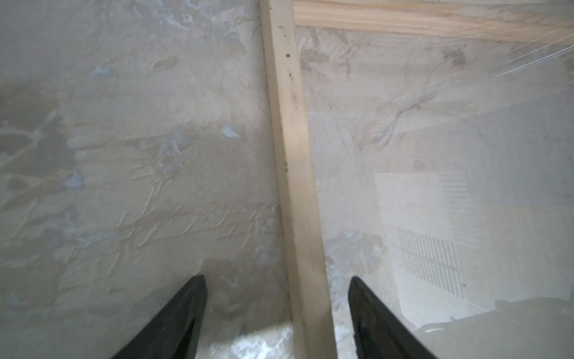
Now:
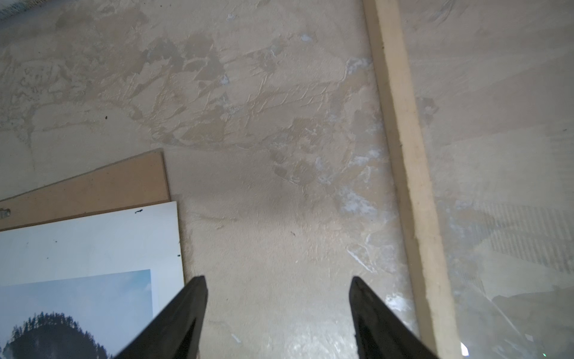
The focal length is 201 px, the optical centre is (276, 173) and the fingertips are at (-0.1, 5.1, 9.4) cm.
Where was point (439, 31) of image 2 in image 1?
[383, 155]
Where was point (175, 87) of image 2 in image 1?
out of view
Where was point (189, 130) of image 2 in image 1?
out of view
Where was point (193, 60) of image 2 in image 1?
[2, 133]
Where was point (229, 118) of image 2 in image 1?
[74, 256]
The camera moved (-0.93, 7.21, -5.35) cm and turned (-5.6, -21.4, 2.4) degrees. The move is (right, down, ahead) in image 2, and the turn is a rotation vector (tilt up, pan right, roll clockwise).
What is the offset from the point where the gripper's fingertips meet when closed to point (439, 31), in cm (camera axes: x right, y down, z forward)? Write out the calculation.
Same point in image 1: (383, 155)
Lens distortion: small, but non-square pixels can throw off triangulation
Depth ≈ 14.8 cm
Right of the camera ≈ 12.2 cm
Down from the camera ≈ -9.8 cm
Offset = (right, down, depth) − fingertips = (12.2, -9.8, 14.8) − (-0.1, 5.1, 9.4) = (12.3, -14.9, 5.4) cm
Between the fingers? no
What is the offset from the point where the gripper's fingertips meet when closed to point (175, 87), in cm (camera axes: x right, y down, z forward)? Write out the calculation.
Same point in image 1: out of view, so can't triangulate
Depth ≈ 18.5 cm
Right of the camera ≈ -9.2 cm
Down from the camera ≈ -7.4 cm
Offset = (right, down, depth) − fingertips = (-9.2, -7.4, 18.5) − (-0.1, 5.1, 9.4) = (-9.1, -12.5, 9.1) cm
Between the fingers? no
